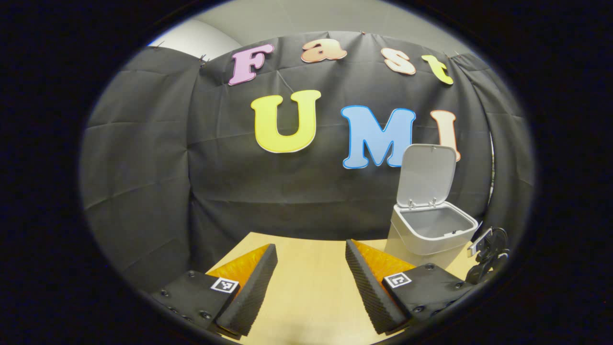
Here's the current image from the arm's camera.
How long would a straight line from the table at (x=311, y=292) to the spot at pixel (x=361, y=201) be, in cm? Around 50.0 centimeters.
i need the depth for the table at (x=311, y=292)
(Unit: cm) Estimated at 35.7 centimeters.
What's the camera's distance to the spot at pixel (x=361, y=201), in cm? Roughly 68.5 centimeters.
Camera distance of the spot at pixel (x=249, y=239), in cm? 67.3 centimeters.
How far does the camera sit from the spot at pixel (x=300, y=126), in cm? Roughly 66.5 centimeters from the viewpoint.
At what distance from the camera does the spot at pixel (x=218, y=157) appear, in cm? It's roughly 74.6 centimeters from the lens.
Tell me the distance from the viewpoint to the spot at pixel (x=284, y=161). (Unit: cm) The depth is 70.5 centimeters.
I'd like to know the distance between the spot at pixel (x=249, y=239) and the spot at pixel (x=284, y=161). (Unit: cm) That's roughly 47.7 centimeters.
